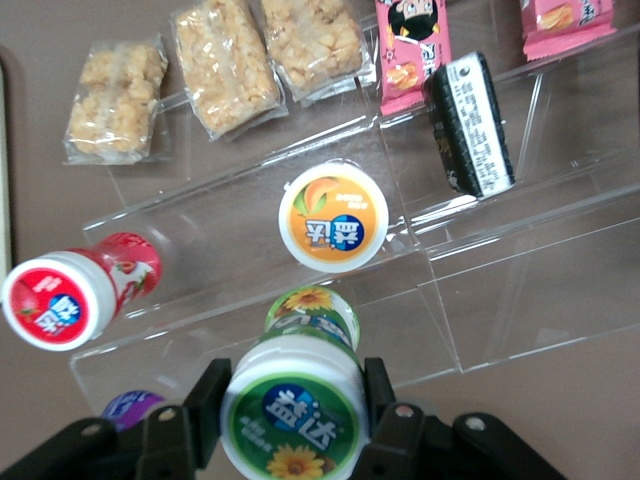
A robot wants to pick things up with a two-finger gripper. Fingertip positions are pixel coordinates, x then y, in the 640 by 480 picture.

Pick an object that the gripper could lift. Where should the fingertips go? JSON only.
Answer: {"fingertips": [[420, 148], [504, 119]]}

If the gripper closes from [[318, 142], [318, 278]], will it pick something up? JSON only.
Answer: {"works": true}

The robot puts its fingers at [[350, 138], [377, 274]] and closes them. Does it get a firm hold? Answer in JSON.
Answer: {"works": true}

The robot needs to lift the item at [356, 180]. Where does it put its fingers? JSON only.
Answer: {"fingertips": [[272, 191], [400, 235]]}

